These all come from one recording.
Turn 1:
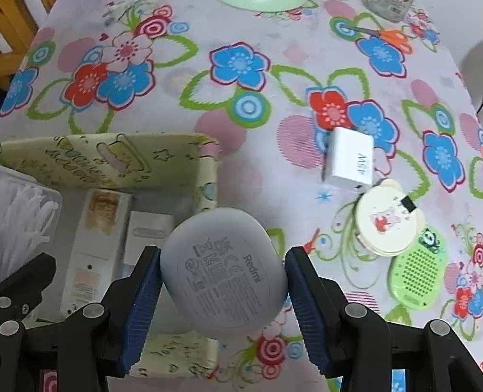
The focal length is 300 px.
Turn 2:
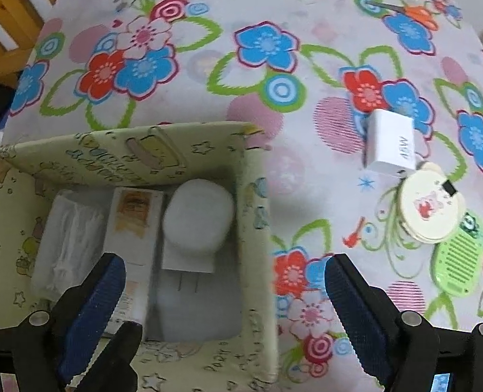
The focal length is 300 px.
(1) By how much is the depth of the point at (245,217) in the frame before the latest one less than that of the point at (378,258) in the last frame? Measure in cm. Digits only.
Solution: 13.1
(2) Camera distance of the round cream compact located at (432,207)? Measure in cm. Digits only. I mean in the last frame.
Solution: 24.3
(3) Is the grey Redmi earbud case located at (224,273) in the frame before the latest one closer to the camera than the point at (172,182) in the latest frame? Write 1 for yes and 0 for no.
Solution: 1
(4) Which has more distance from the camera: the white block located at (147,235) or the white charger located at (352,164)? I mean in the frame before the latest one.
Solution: white charger
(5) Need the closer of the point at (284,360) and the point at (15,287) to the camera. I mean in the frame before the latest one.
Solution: point at (15,287)
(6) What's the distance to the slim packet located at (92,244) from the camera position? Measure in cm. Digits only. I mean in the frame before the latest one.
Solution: 22.4
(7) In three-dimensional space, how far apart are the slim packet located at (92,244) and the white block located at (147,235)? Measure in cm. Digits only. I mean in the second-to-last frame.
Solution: 5.1
